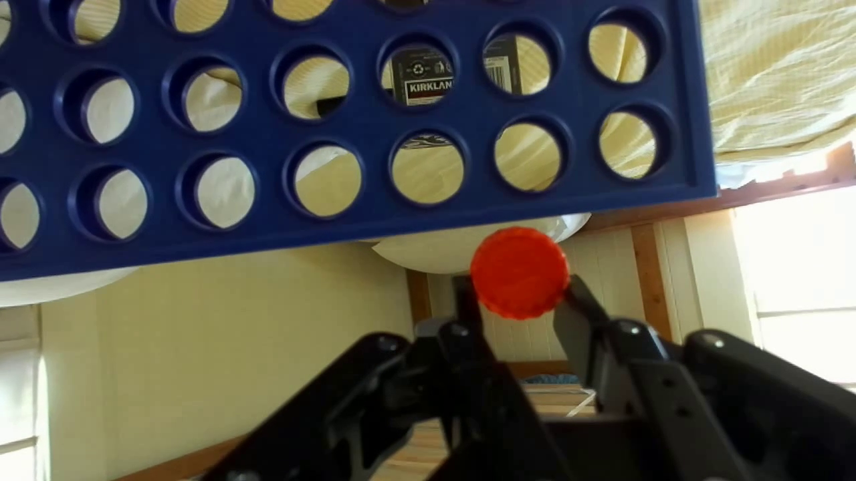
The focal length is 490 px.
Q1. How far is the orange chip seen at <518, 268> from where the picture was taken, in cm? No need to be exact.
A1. The camera is 16 cm from the orange chip seen at <518, 268>.

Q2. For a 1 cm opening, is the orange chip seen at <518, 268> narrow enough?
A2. nope

